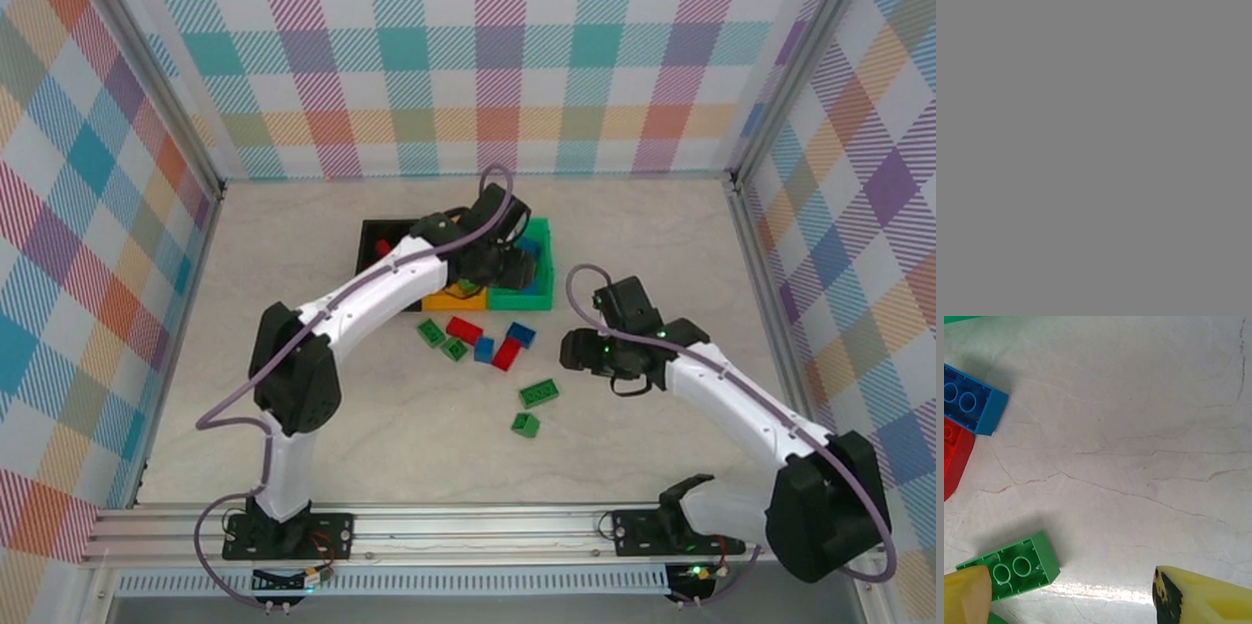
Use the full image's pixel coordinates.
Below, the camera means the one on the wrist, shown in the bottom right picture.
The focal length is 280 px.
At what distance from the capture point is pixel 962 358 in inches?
7.83

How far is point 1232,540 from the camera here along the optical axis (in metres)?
0.168

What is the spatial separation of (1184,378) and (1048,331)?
0.305 ft

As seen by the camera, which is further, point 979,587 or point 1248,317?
point 1248,317

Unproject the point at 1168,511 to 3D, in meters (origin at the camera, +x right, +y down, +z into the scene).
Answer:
(0.042, 0.025, 0.174)

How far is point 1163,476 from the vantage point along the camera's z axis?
17.4 cm

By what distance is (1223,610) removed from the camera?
0.241 ft

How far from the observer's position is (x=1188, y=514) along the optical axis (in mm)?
172

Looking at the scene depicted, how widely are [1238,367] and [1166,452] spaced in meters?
0.060

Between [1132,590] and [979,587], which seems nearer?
[979,587]

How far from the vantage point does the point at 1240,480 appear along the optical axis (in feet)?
0.546

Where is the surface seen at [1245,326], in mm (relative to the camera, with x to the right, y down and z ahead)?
(80, -79, 164)

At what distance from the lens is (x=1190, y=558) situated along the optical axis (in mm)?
173

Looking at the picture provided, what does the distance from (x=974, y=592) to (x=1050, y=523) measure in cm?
11.5

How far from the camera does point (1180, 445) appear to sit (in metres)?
0.172

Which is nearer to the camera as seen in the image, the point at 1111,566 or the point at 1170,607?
the point at 1170,607

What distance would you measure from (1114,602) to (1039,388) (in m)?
0.151
